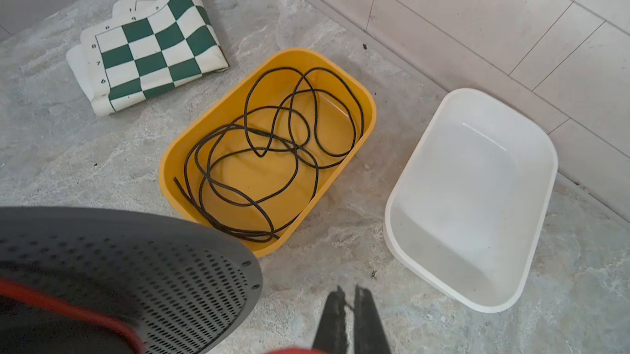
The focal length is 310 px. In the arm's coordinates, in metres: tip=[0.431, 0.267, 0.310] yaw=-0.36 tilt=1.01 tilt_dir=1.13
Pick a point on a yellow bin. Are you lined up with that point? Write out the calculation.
Yellow bin: at (259, 176)
Going straight down, the gripper lands at: (315, 325)
Offset right in the image ≈ -0.081 m
Offset up in the image ≈ 0.156 m
Image right, in the arm's axes = (cos(yaw), sin(yaw)) = (cos(-0.36), sin(-0.36)) = (0.936, -0.352)
Image up, in the arm's axes = (-sin(yaw), cos(yaw)) = (0.352, 0.936)
Move = offset right × image right + offset up × image up = -0.081 × (0.936, -0.352) + 0.156 × (0.352, 0.936) = (-0.021, 0.175) m
Goal = tip + move = (0.431, 0.267) + (-0.021, 0.175) = (0.410, 0.442) m
Distance to move = √((-0.021)² + 0.175²) = 0.176 m
Lined up (within 0.02 m)? 0.176 ≥ 0.02, so no
